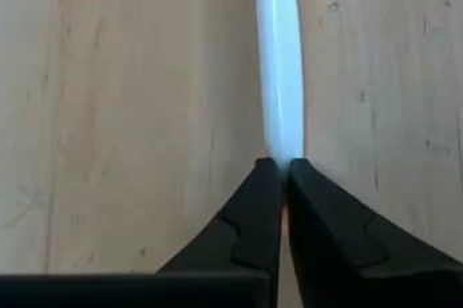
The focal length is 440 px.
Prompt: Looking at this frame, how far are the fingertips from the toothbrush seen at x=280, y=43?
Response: approx. 3.5 cm

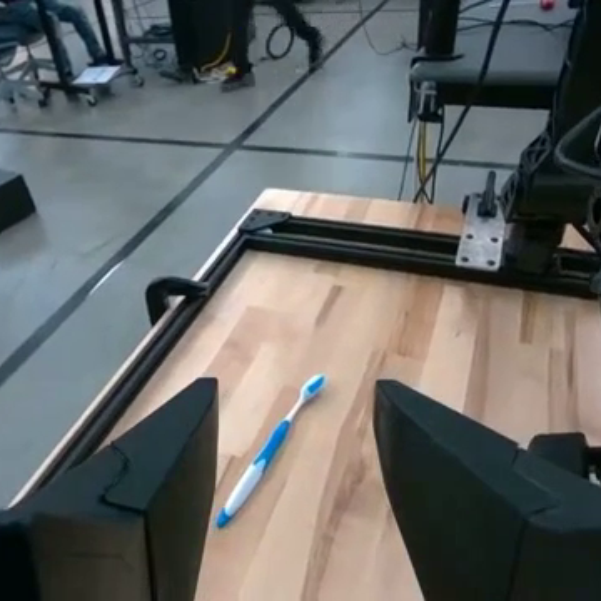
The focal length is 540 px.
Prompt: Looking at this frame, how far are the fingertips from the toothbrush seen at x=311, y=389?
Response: approx. 43.6 cm

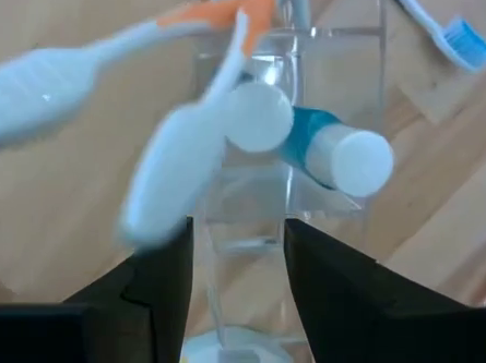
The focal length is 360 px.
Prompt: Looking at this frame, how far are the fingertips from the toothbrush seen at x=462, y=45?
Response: approx. 17.3 cm

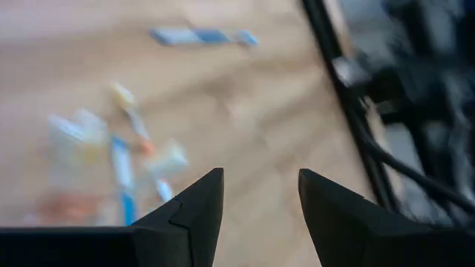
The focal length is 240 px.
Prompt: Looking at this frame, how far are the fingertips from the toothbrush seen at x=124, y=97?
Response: approx. 24.3 cm

